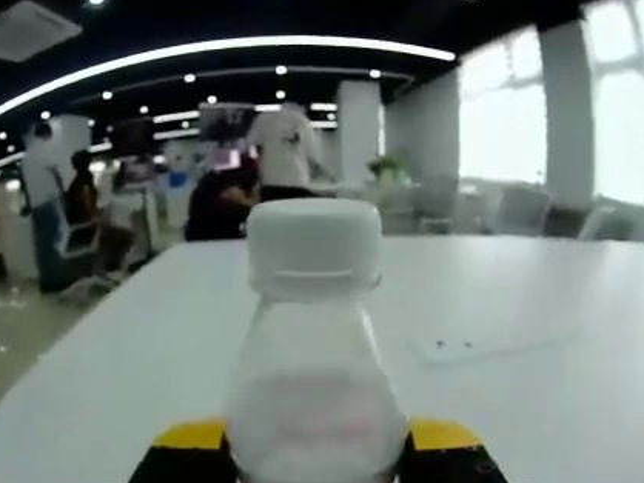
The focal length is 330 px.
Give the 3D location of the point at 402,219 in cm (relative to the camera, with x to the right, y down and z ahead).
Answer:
(75.0, -21.7, 298.2)

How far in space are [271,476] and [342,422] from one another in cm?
2.5

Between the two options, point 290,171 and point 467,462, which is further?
point 290,171

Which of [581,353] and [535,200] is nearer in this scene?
[581,353]

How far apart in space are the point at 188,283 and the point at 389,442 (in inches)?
20.66

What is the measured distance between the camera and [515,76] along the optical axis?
2.84 metres

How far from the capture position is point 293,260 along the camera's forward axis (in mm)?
72

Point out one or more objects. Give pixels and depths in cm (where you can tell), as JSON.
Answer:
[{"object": "white table", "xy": [547, 336], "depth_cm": 33.0}, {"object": "clear water bottle", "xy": [313, 382]}]

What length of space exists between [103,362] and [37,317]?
2.60 m

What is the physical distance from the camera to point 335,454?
0.07 meters

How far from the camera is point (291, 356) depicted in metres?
0.07

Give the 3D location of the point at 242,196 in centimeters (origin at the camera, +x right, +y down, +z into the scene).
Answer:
(-56.2, -33.2, 227.9)

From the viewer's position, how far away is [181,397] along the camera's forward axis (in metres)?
0.24

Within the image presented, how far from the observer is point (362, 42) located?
346.6 cm

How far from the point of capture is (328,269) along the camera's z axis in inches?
2.82

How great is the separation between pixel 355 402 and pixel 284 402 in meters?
0.02

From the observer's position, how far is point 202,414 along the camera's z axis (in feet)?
0.73
